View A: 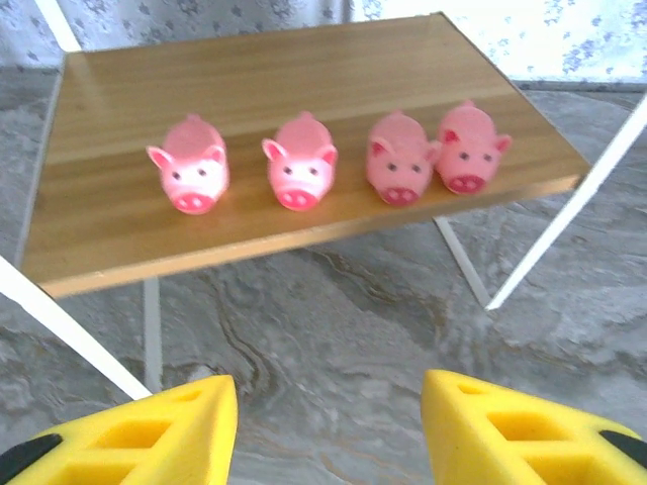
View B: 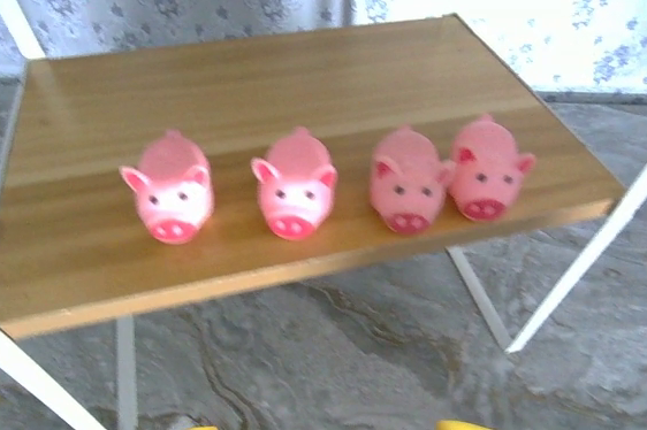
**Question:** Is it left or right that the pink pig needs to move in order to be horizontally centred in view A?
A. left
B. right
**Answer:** A

